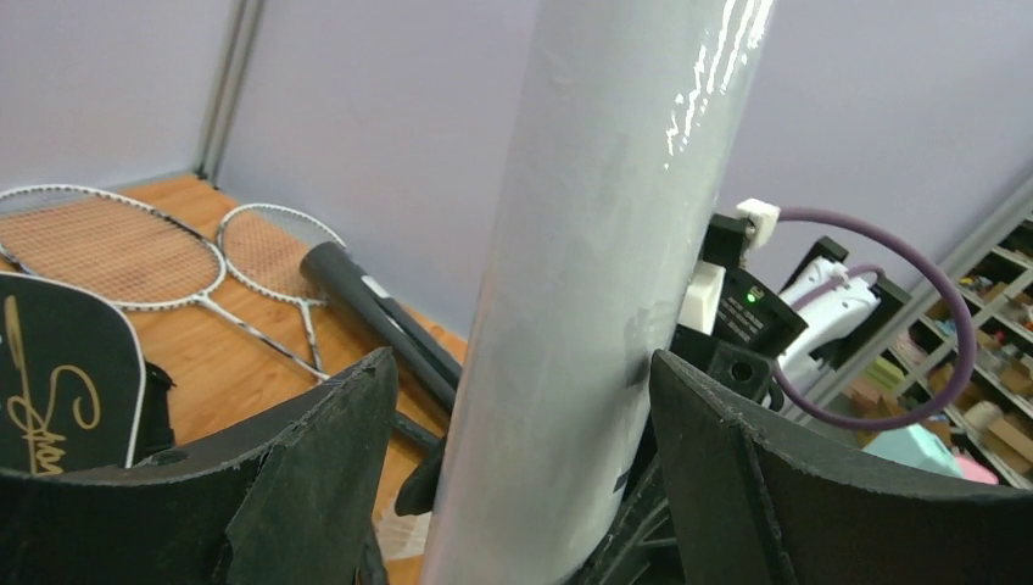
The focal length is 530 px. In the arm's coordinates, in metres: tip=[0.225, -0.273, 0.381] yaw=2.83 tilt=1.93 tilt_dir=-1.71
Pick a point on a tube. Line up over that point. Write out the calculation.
Tube: pixel (640, 66)
Spot straight below the gripper: (521, 359)
Gap right in the image ≈ -0.010 m (measured parallel to the ground, though from here the point appears right of the landing spot)
Gap up in the image ≈ 0.005 m
Image right, in the arm's axes = (cos(yaw), sin(yaw)) = (cos(2.83), sin(2.83)) = (-0.952, 0.307)
Image up, in the arm's axes = (-sin(yaw), cos(yaw)) = (-0.307, -0.952)
Move = gap right * image right + gap up * image up = -0.010 * (-0.952, 0.307) + 0.005 * (-0.307, -0.952) = (0.008, -0.008) m
Goal = tip + move = (0.225, -0.273) + (0.008, -0.008) = (0.233, -0.281) m
Length of the move = sqrt(0.008^2 + (-0.008)^2) = 0.011 m
Already lined up (within 0.02 m)? 0.011 < 0.02, so yes
